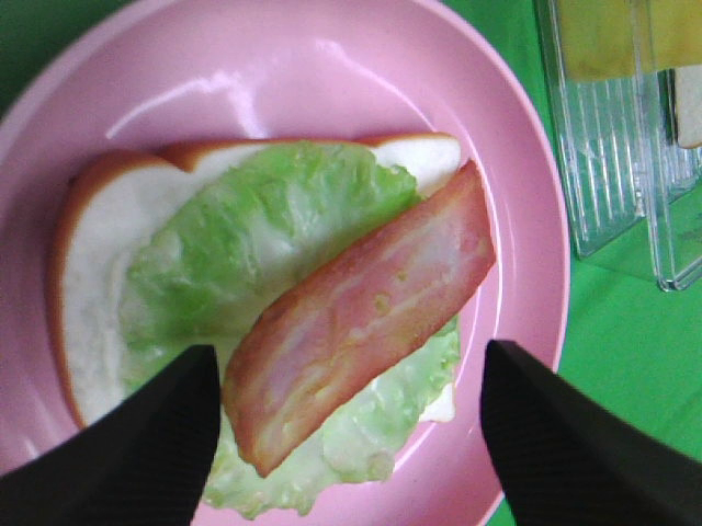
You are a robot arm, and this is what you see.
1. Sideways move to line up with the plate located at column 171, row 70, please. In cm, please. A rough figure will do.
I'd say 5 centimetres to the left.
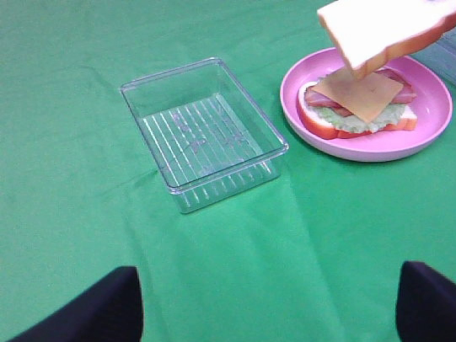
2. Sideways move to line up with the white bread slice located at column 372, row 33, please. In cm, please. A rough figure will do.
I'd say 11 centimetres to the right.
